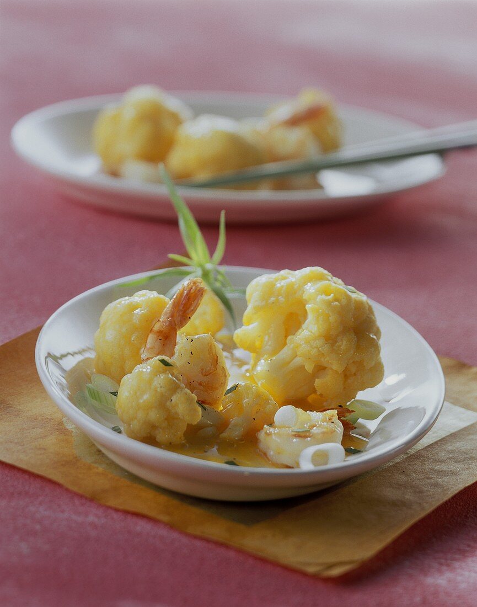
> Need to know the nearer one: the green herb sprig or the cooked shrimp near x=173, y=320.
The cooked shrimp
> Jaw opening for the green herb sprig?
Around 0.051 metres
> The cauliflower floret near x=311, y=337 is how far from the camera?
Around 0.555 metres
> Quick check: the cauliflower floret near x=311, y=337 wider than 0.1 metres?
No
> Give the true size of the green herb sprig along its longest axis.
Around 0.081 metres
